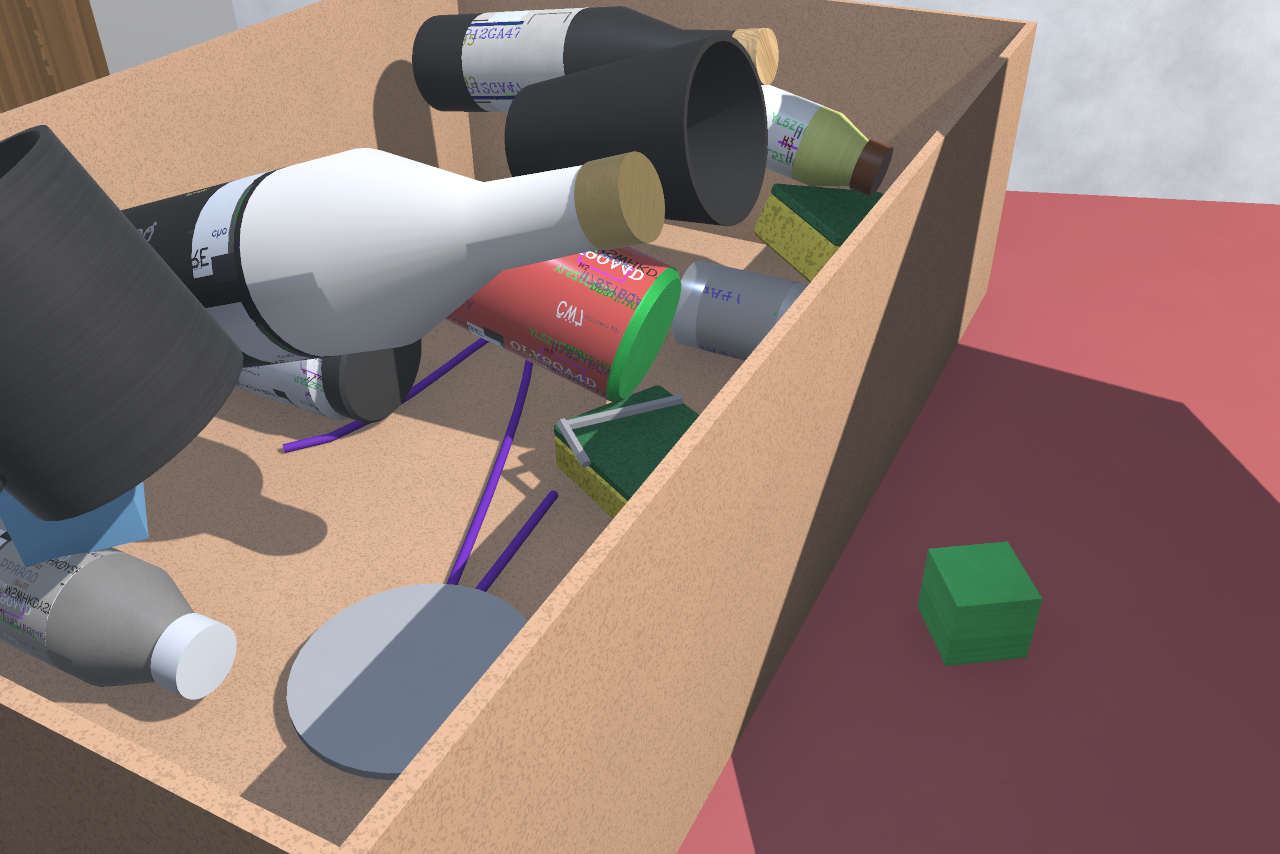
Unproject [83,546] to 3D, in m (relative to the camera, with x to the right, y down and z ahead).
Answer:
(-0.219, 0.047, 0.442)

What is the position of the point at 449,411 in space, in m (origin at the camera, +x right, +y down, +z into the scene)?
(-0.104, -0.008, 0.613)

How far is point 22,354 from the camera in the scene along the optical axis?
1.102ft

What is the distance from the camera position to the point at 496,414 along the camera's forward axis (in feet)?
2.00

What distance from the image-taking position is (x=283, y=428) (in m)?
0.60

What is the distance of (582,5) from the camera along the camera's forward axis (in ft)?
2.46

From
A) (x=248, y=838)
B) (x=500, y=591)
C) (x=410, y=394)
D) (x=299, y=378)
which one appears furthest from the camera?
(x=410, y=394)

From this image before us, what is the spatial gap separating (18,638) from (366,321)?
189 mm

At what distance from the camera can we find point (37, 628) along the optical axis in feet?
1.41

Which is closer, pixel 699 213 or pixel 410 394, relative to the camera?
pixel 699 213

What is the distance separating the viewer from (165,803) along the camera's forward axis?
0.21m

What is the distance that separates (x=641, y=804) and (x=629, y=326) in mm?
247

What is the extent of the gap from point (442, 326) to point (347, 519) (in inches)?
7.35

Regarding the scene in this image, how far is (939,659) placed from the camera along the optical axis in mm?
464

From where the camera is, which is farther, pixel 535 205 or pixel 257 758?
pixel 257 758

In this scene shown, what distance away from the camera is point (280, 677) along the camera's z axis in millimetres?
456

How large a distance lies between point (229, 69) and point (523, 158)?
20.1cm
